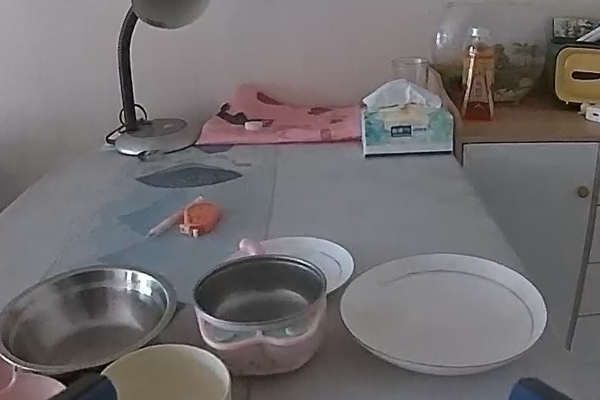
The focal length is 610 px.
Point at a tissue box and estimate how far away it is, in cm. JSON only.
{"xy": [402, 128], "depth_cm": 102.6}
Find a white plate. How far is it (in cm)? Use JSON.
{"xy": [439, 316], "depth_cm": 61.2}
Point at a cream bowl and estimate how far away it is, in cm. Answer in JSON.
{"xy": [173, 392], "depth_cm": 48.3}
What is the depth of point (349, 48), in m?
1.315
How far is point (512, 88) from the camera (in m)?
1.232
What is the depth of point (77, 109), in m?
1.360
